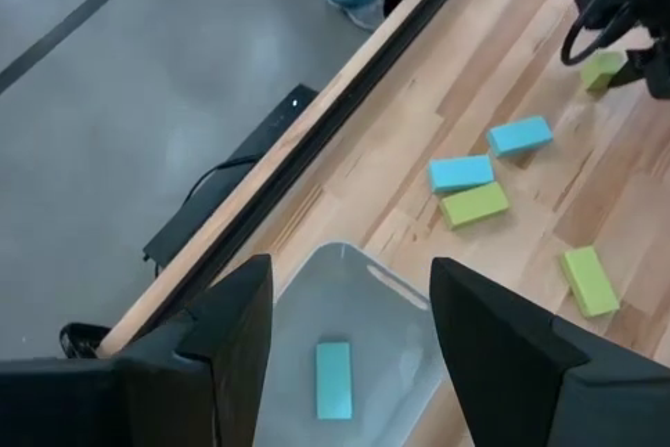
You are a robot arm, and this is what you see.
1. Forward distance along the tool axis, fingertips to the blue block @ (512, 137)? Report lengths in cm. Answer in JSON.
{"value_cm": 36.6}
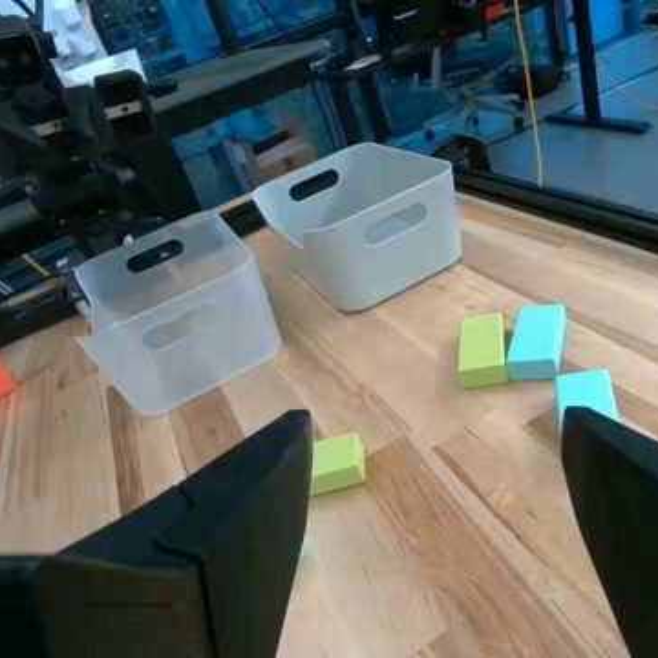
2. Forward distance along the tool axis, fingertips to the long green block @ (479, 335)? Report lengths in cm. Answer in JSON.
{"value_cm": 27.2}
